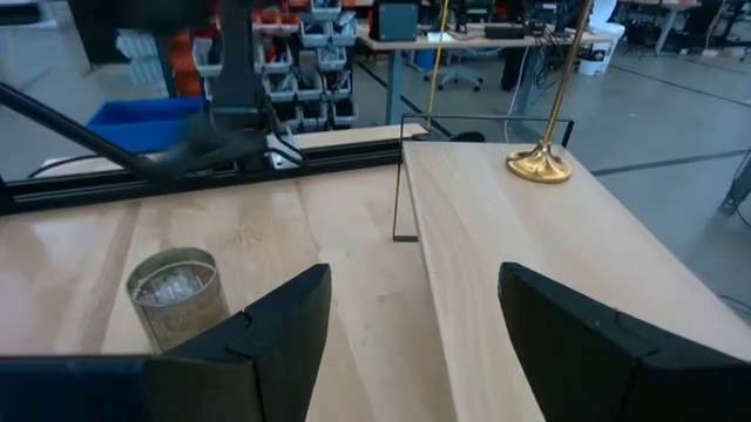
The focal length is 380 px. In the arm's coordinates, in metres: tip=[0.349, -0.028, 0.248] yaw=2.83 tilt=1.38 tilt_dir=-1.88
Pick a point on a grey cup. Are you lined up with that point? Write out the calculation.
Grey cup: at (177, 294)
Where the gripper would land if lowered straight down: below the picture
Gap right in the picture ≈ -0.184 m
Gap up in the picture ≈ 0.160 m
Picture right, in the arm's axes = (cos(yaw), sin(yaw)) = (cos(2.83), sin(2.83)) = (-0.952, 0.307)
Picture up, in the arm's axes = (-sin(yaw), cos(yaw)) = (-0.307, -0.952)
Move = gap right · picture right + gap up · picture up = -0.184 · (-0.952, 0.307) + 0.160 · (-0.307, -0.952) = (0.126, -0.209) m
Target = tip + move = (0.349, -0.028) + (0.126, -0.209) = (0.475, -0.237) m
Distance to move = √(0.126² + (-0.209)²) = 0.244 m
Lined up (within 0.02 m)? 0.244 ≥ 0.02, so no
